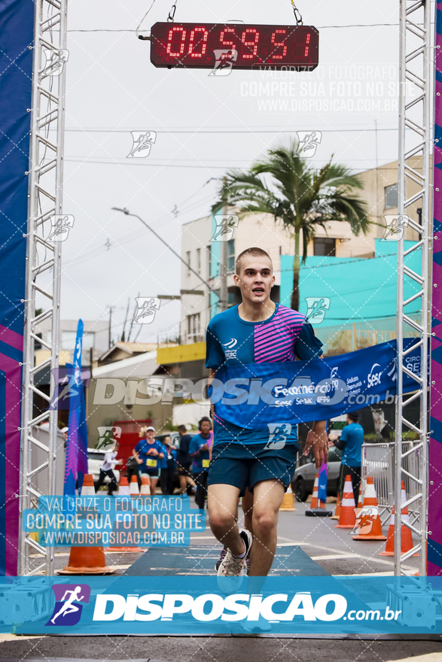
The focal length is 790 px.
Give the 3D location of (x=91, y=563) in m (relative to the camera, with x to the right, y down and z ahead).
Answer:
(-1.18, 2.12, 7.21)

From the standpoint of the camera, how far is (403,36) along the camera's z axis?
5289 millimetres

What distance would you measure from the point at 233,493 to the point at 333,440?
12.7m

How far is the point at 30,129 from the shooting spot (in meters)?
5.12

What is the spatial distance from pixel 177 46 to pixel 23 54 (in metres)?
1.14

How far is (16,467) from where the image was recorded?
5023 millimetres

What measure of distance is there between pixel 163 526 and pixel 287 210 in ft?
36.4

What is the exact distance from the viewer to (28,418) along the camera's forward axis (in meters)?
5.00

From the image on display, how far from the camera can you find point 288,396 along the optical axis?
5188 millimetres

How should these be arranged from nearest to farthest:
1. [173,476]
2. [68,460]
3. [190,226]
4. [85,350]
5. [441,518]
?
[441,518], [68,460], [173,476], [190,226], [85,350]

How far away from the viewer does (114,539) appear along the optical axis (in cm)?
960

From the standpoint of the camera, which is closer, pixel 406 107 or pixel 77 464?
pixel 406 107

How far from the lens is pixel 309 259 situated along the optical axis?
107 feet

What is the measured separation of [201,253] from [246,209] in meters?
15.3

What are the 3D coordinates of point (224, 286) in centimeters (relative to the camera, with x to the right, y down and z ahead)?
(10, -145, 2605)

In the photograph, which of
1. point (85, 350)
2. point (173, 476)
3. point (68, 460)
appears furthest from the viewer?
point (85, 350)

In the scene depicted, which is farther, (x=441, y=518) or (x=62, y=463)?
(x=62, y=463)

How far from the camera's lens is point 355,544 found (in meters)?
9.82

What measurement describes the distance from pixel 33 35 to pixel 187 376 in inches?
1252

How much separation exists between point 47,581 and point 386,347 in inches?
105

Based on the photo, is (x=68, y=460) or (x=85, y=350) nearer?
(x=68, y=460)

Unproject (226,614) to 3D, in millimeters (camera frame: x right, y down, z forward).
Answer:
(32, 1707, 4762)

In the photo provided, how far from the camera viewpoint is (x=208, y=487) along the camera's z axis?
4.63m
